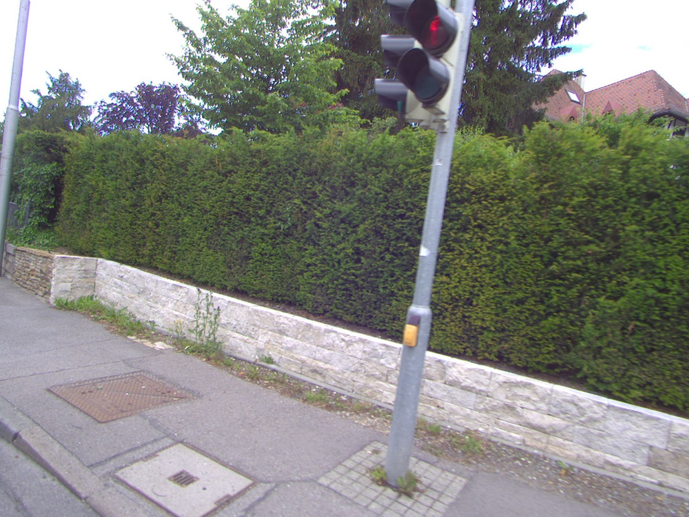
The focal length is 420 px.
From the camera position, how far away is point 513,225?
166 inches

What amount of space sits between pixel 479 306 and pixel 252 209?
11.0 feet

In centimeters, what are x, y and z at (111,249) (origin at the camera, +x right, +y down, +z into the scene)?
(-447, -17, 810)

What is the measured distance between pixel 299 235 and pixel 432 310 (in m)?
3.05

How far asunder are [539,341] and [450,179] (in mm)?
2078

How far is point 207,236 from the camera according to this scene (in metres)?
6.45

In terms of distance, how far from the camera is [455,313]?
439cm

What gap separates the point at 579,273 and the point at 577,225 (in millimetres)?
433

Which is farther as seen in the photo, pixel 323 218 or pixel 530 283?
pixel 323 218

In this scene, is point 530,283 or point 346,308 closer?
point 530,283

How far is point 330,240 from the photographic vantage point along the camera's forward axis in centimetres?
523

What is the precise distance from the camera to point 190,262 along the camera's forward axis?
6.67 metres

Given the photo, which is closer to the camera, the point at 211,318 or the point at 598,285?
the point at 598,285

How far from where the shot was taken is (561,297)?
390 centimetres

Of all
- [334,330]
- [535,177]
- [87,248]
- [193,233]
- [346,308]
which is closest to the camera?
[535,177]

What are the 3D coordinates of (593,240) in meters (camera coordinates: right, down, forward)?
(2.24, -0.15, 3.85)

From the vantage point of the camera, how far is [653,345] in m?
3.53

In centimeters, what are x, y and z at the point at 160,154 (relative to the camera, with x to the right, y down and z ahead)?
(-325, -177, 755)

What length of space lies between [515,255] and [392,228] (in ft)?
4.45

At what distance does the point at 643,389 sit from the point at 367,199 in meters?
3.18

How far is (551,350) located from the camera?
3862 mm

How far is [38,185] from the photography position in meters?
9.33

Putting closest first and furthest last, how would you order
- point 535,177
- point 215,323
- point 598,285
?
1. point 598,285
2. point 535,177
3. point 215,323
